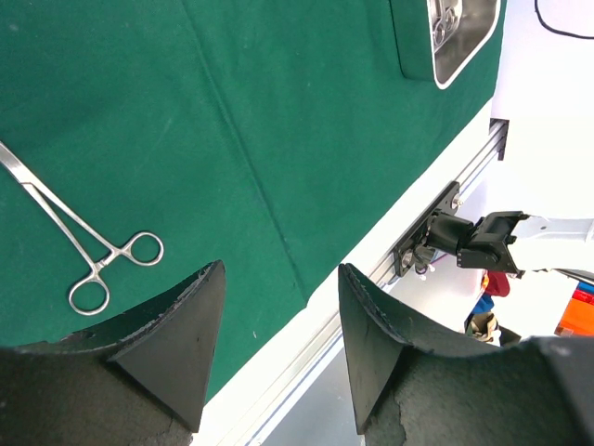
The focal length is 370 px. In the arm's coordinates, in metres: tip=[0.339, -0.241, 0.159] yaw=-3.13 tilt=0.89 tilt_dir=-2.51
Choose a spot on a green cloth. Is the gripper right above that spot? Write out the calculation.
Green cloth: pixel (252, 132)
Going straight down, the gripper lands at: (138, 191)
Error right in the picture ≈ 0.097 m
Error up in the picture ≈ 0.027 m
Picture right, in the arm's axes = (cos(yaw), sin(yaw)) = (cos(-3.13), sin(-3.13)) = (-1.000, -0.012)
Picture up, in the arm's axes = (-sin(yaw), cos(yaw)) = (0.012, -1.000)
Move = error right × picture right + error up × picture up = 0.097 × (-1.000, -0.012) + 0.027 × (0.012, -1.000) = (-0.097, -0.028) m
Target = tip + move = (0.339, -0.241) + (-0.097, -0.028) = (0.242, -0.269) m
Distance to move = √((-0.097)² + (-0.028)²) = 0.101 m
Lined up (within 0.02 m)? 0.101 ≥ 0.02, so no
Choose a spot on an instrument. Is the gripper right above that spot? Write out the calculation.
Instrument: pixel (23, 176)
Going straight down, the gripper lands at: (138, 191)
Error right in the picture ≈ -0.060 m
Error up in the picture ≈ 0.023 m
Picture right, in the arm's axes = (cos(yaw), sin(yaw)) = (cos(-3.13), sin(-3.13)) = (-1.000, -0.012)
Picture up, in the arm's axes = (-sin(yaw), cos(yaw)) = (0.012, -1.000)
Move = error right × picture right + error up × picture up = -0.060 × (-1.000, -0.012) + 0.023 × (0.012, -1.000) = (0.060, -0.022) m
Target = tip + move = (0.339, -0.241) + (0.060, -0.022) = (0.399, -0.263) m
Distance to move = √(0.060² + (-0.022)²) = 0.064 m
Lined up (within 0.02 m)? 0.064 ≥ 0.02, so no
